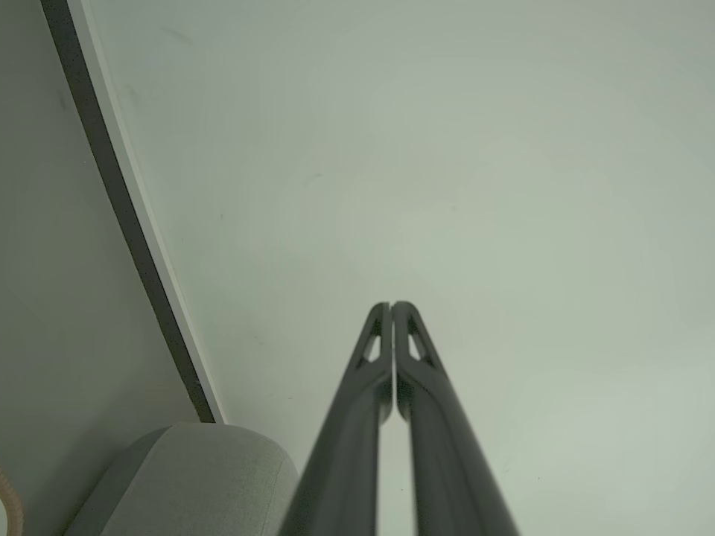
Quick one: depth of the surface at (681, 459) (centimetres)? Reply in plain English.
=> The camera sees the surface at (681, 459) at a depth of 89.8 centimetres.
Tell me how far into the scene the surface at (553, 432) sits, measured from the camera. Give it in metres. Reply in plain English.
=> From where the picture was taken, the surface at (553, 432) is about 0.879 metres away.
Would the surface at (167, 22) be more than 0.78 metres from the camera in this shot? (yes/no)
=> no
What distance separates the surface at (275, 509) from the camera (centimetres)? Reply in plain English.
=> The z-distance from the camera to the surface at (275, 509) is 55.4 centimetres.
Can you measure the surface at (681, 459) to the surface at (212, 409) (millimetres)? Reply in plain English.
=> The estimated distance from the surface at (212, 409) to the surface at (681, 459) is 1285 millimetres.
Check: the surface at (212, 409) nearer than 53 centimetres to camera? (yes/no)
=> no
